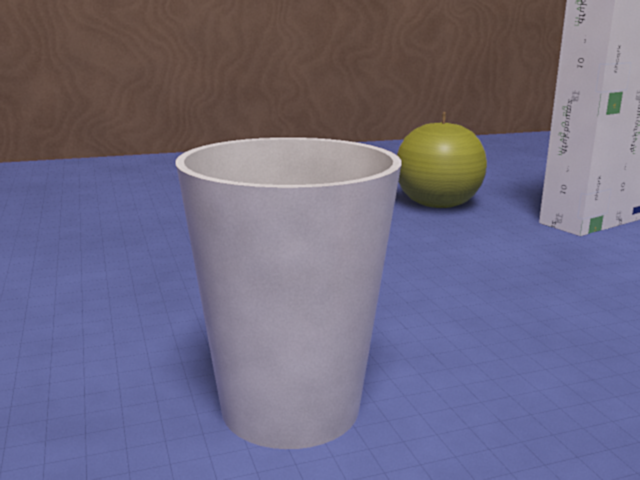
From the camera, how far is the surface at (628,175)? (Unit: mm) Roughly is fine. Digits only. 545
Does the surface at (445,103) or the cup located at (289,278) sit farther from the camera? surface at (445,103)
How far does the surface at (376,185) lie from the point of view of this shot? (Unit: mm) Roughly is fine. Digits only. 239
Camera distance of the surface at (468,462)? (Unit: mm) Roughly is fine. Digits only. 267
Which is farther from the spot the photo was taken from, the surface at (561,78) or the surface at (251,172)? surface at (561,78)
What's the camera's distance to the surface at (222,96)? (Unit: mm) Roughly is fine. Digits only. 812
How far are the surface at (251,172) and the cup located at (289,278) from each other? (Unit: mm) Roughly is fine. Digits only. 80
